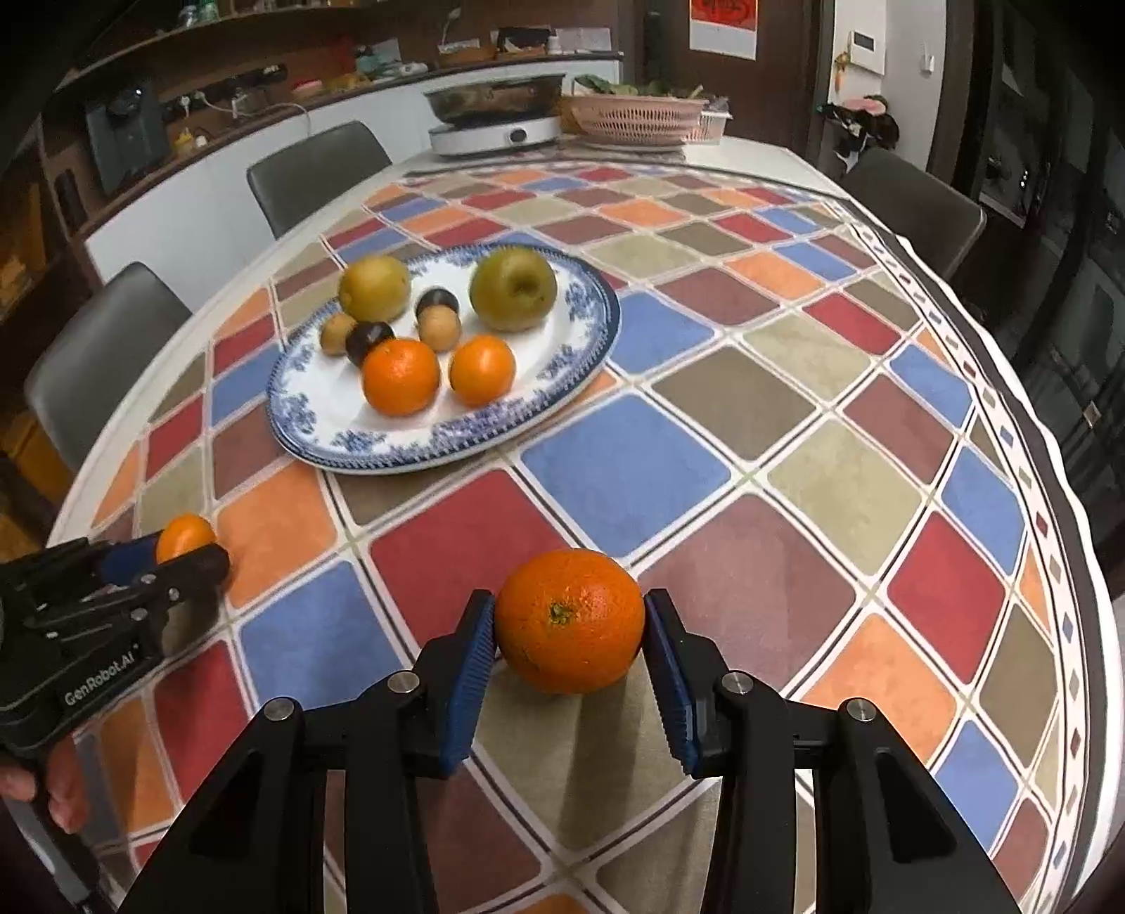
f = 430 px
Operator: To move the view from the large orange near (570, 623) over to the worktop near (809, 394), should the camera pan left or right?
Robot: Right.
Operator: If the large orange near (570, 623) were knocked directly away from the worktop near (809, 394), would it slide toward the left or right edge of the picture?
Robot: Left.
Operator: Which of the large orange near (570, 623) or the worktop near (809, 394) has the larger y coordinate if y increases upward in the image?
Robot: The worktop.
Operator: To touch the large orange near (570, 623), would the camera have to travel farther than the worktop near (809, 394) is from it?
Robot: No.
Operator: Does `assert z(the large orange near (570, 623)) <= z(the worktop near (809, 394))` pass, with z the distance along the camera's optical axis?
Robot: Yes.
